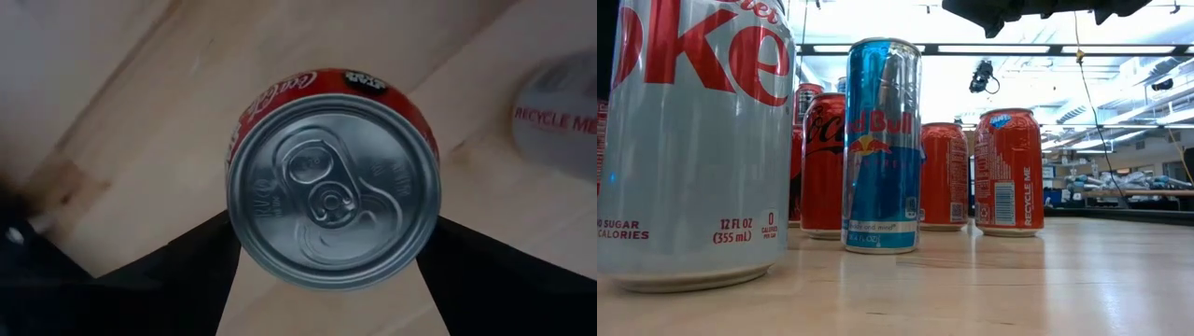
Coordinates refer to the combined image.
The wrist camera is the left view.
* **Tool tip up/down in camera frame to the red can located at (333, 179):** up
